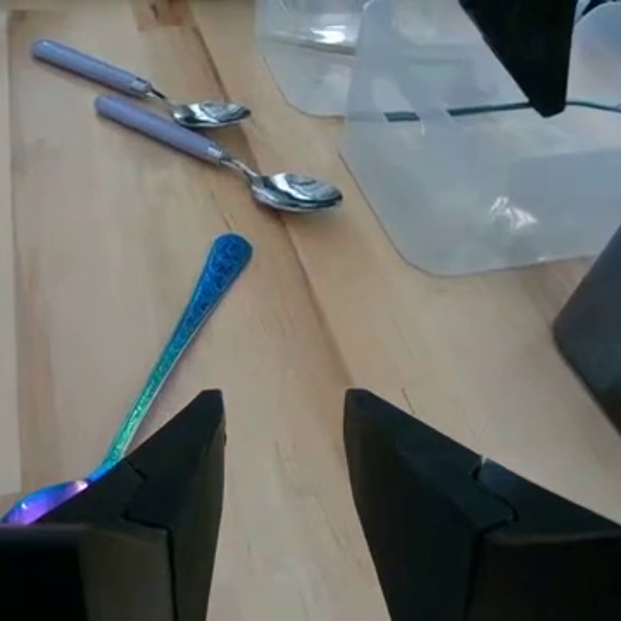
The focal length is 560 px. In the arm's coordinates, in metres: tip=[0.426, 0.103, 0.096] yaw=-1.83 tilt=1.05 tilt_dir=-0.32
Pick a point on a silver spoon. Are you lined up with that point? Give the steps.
Silver spoon: pixel (290, 192)
Spot straight below the gripper: (238, 566)
Gap right in the image ≈ 0.026 m
Gap up in the image ≈ 0.185 m
Image right, in the arm's axes = (cos(yaw), sin(yaw)) = (cos(-1.83), sin(-1.83)) = (-0.256, -0.967)
Image up, in the arm's axes = (-sin(yaw), cos(yaw)) = (0.967, -0.256)
Move = gap right · image right + gap up · image up = 0.026 · (-0.256, -0.967) + 0.185 · (0.967, -0.256) = (0.172, -0.073) m
Target = tip + move = (0.426, 0.103) + (0.172, -0.073) = (0.598, 0.030) m
Distance to move = √(0.172² + (-0.073)²) = 0.187 m
Lined up (within 0.02 m)? 0.187 ≥ 0.02, so no
